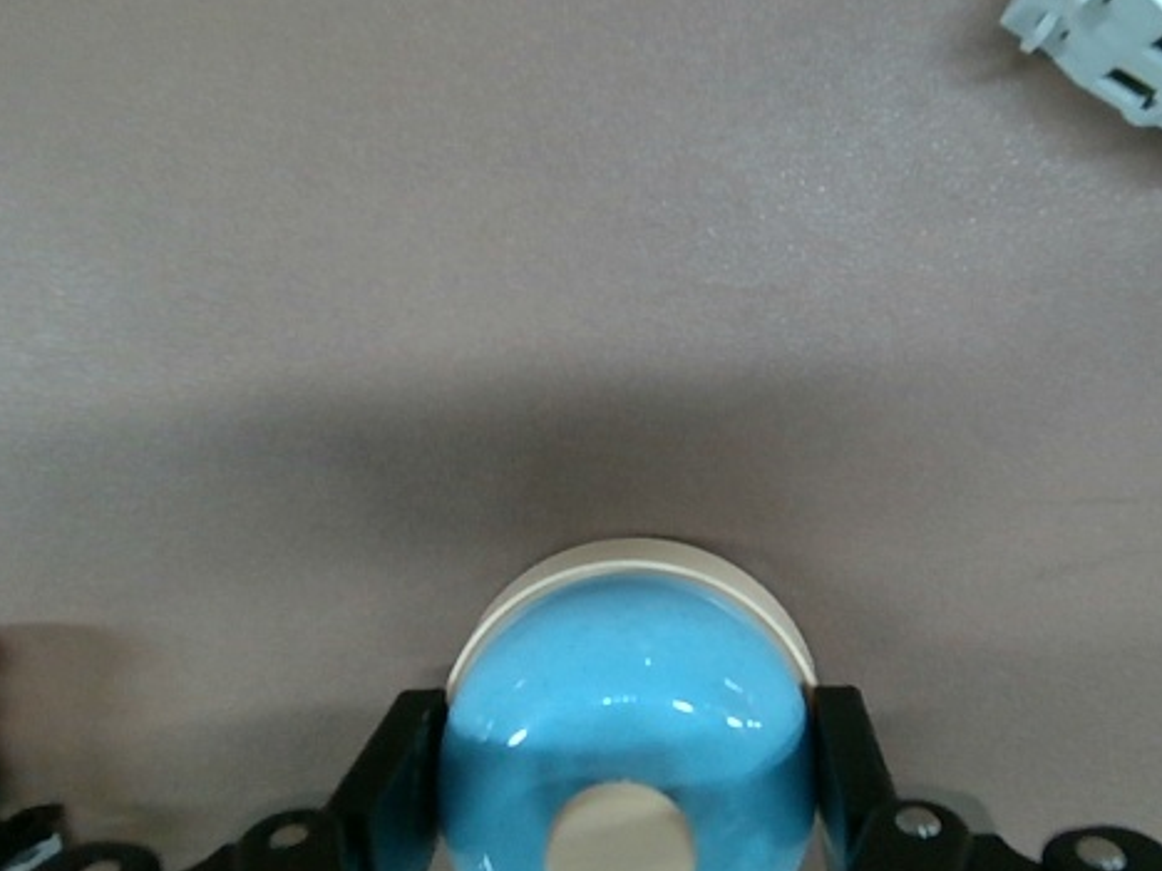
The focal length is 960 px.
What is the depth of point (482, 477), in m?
0.16
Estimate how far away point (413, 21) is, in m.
0.16
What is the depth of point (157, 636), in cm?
16.6
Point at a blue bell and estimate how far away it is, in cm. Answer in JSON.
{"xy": [626, 787], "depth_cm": 12.5}
